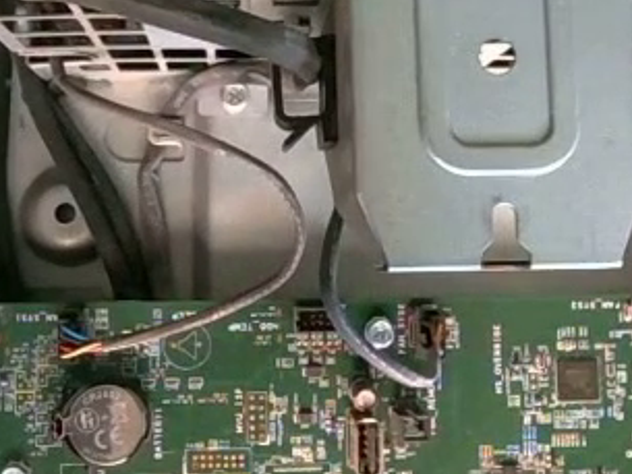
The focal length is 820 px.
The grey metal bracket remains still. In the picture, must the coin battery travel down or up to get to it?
up

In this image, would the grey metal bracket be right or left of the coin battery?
right

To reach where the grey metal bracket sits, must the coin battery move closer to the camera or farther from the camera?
closer

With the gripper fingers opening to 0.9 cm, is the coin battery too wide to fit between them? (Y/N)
Y

